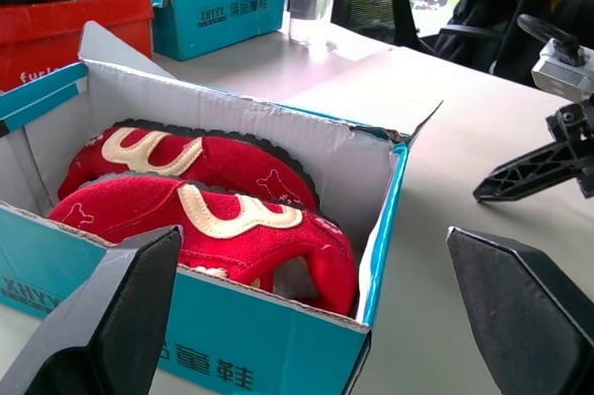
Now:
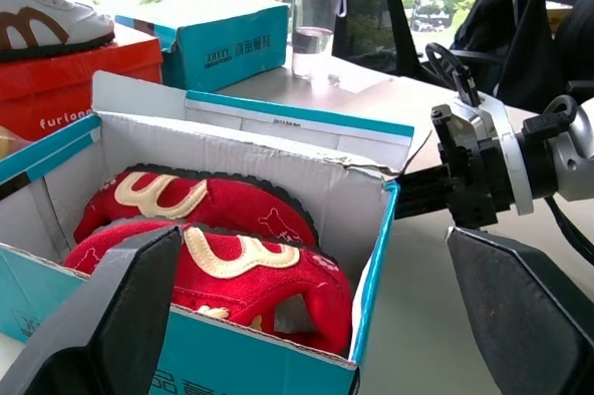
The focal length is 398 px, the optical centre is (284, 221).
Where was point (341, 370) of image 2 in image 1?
[352, 333]
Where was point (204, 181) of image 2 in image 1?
[199, 139]
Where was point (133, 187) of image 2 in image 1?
[122, 144]
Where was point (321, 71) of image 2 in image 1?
[319, 37]
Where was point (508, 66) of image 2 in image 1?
[506, 43]
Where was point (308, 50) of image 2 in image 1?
[306, 15]
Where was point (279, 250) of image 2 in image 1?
[280, 210]
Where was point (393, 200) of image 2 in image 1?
[403, 162]
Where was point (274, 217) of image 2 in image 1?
[274, 178]
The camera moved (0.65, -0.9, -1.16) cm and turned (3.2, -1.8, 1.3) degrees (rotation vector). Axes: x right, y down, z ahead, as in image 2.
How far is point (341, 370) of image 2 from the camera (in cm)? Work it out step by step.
Match in image 1: (352, 333)
Lens distortion: small
Without the rotation = (352, 333) rotated by (-3.2, 1.8, -1.3) degrees = (369, 356)
Disparity in x = 369 - 341 = 28 px
Pixels from centre = 369 - 284 = 85 px
Depth = (focal length × move right - pixels from centre × move ahead) / disparity = (398 × 0.65 - 85 × (-1.16)) / 28 = (258.7 - (-98.6)) / 28 = 357.3 / 28 = 12.8 cm
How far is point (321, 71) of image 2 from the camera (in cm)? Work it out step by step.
Match in image 1: (319, 37)
Lens distortion: small
Without the rotation = (319, 37) rotated by (-3.2, 1.8, -1.3) degrees = (327, 62)
Disparity in y = 62 - 71 = -9 px, too small to triangulate
Depth ≈ 55.4 cm
